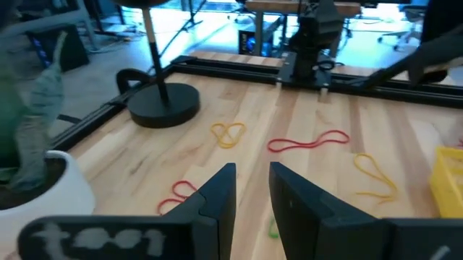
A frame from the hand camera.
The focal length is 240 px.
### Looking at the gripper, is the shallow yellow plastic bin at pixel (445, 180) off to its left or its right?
Right.

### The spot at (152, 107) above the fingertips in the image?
Yes.

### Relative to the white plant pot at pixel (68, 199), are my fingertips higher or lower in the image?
Higher.

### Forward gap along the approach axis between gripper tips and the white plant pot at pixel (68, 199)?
128 mm.

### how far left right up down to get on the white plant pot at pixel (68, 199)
Left: 201 mm; down: 109 mm.

